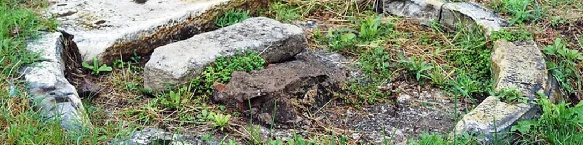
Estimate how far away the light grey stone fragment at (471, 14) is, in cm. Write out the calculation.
Edges: (441, 10), (508, 23)
Physical size ≈ 38.4 cm
Size in the image = √((508 - 441)² + (23 - 10)²) = 68 px
Focal length ≈ 780 px
Depth = focal length × physical size / size in the image = 780 × 38.4 / 68 = 440.5 cm
